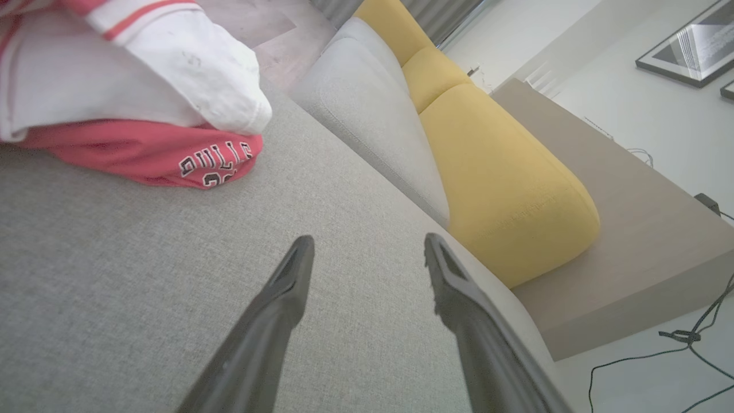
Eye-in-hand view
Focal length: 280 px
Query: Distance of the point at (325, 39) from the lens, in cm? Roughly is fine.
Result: 248
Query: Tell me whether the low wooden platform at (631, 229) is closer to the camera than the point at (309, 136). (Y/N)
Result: N
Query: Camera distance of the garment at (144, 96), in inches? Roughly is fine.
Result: 6
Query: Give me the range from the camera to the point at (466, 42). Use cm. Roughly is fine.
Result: 269
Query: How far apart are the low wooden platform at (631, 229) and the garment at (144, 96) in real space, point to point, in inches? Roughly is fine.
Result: 44
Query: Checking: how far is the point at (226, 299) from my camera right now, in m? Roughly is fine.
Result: 0.19
